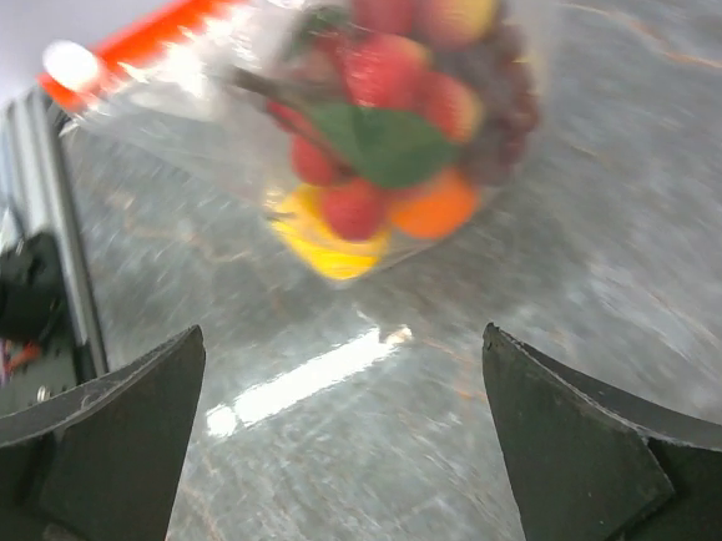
Of the two, the spot at pixel (241, 248) and the spot at pixel (104, 151), which one is farther back?
[a] the spot at pixel (241, 248) [b] the spot at pixel (104, 151)
-> [b] the spot at pixel (104, 151)
The spot at pixel (524, 479) and the spot at pixel (309, 411): which one is nearer to the camera?
[a] the spot at pixel (524, 479) [b] the spot at pixel (309, 411)
-> [a] the spot at pixel (524, 479)
Which is closer to where the photo was taken from, the spot at pixel (251, 431) or the spot at pixel (559, 526)?
[a] the spot at pixel (251, 431) [b] the spot at pixel (559, 526)
-> [b] the spot at pixel (559, 526)
Guess how far the spot at pixel (132, 430) is from the lens.
[a] 158 millimetres [b] 98 millimetres [c] 61 millimetres [d] 254 millimetres
-> [b] 98 millimetres
